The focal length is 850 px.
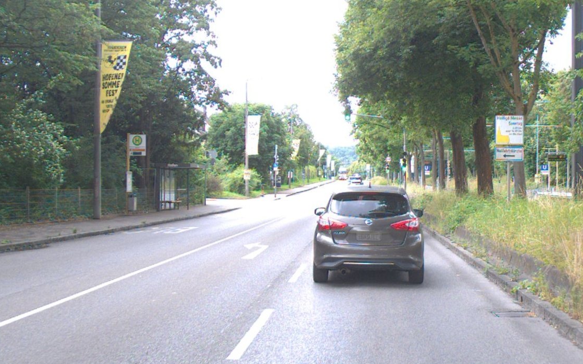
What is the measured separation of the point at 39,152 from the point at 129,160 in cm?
1261

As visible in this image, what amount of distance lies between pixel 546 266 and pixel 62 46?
22.6 m

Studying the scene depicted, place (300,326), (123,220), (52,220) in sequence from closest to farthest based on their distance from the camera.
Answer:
(300,326), (52,220), (123,220)

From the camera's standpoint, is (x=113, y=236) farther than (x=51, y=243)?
Yes

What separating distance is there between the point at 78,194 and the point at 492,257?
21315 millimetres

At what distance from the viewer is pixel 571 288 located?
1037cm

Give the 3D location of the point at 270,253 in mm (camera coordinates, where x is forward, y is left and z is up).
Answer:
(18904, 471, -1516)

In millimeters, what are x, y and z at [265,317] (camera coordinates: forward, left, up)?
(9778, 290, -1481)

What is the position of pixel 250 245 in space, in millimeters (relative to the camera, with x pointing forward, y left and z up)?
(21181, 1000, -1497)

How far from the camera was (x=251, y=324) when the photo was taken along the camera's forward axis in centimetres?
923

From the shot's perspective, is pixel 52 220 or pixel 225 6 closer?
pixel 52 220

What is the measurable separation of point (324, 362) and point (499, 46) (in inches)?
874

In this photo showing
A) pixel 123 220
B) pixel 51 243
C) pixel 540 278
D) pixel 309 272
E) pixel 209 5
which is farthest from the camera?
pixel 209 5

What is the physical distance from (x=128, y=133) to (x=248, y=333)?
3927 centimetres

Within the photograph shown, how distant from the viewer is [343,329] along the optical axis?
9160 mm

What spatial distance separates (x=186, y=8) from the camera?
152 feet

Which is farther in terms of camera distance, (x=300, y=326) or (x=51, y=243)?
(x=51, y=243)

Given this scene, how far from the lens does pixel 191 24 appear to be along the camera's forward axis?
144 feet

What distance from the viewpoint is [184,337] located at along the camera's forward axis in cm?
850

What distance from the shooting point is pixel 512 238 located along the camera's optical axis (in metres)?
15.5

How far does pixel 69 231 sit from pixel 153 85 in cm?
1313

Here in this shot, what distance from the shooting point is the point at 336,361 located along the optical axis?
736cm

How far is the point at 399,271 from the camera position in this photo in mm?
13044
